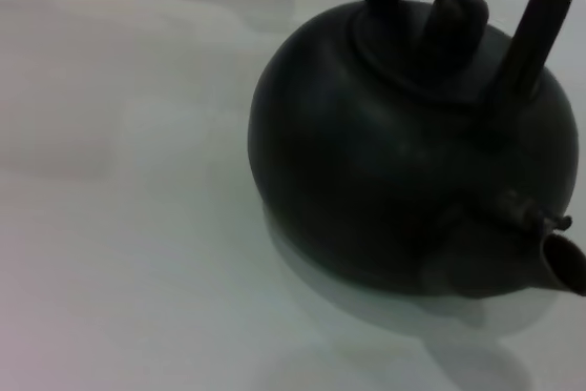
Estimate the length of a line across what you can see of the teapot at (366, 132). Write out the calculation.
Actual size ≈ 11.8 cm
Endpoints: (248, 134), (576, 131)
Apparent size = √((576 - 248)² + (134 - 131)²) = 328 px
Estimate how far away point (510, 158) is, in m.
0.198
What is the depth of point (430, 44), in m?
0.214
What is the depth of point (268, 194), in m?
0.229
